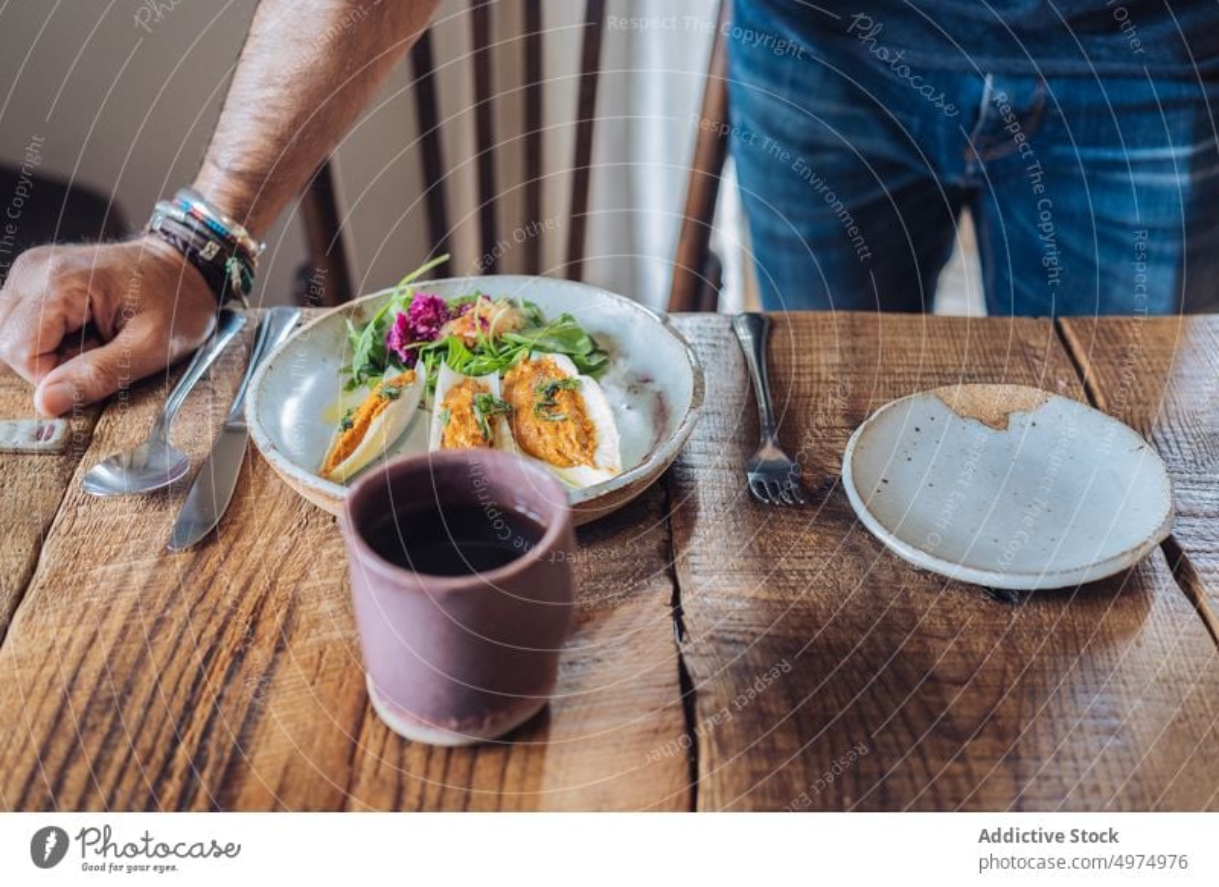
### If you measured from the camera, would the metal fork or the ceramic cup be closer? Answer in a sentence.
Of the metal fork and the ceramic cup, nearest the camera position is the ceramic cup.

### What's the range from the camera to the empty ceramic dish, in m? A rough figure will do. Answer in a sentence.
From the lens, the empty ceramic dish is about 0.82 metres away.

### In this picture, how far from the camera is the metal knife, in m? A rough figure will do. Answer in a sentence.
From the lens, the metal knife is about 0.85 metres away.

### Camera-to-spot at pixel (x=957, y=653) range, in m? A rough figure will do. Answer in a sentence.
The picture puts the spot at pixel (x=957, y=653) at a depth of 0.74 metres.

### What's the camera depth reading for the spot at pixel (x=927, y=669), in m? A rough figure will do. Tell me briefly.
The spot at pixel (x=927, y=669) sits 0.73 metres from the camera.

